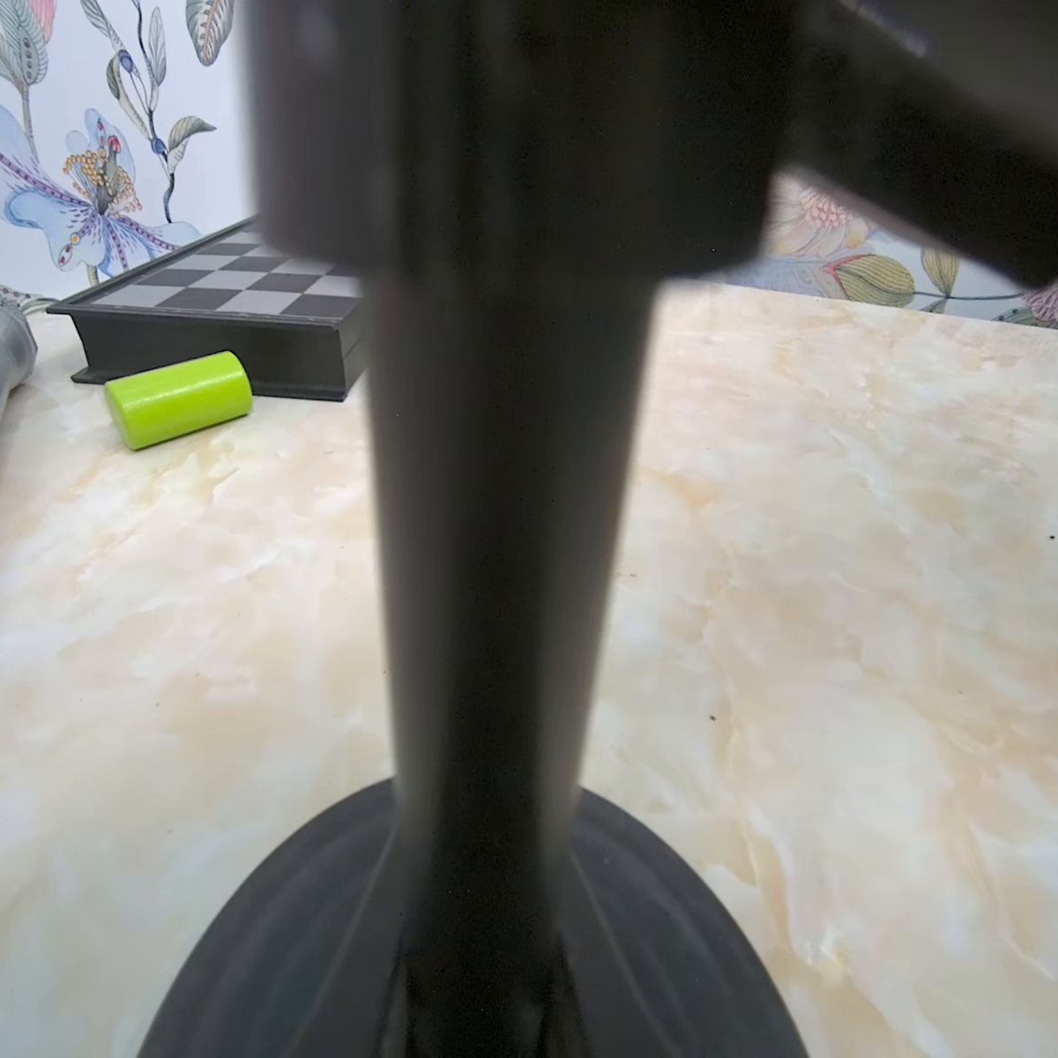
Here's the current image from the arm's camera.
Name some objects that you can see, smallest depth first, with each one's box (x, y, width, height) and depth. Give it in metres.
1. lime green cylinder: [104, 351, 148, 99]; 0.267 m
2. black checkered board box: [86, 229, 274, 91]; 0.376 m

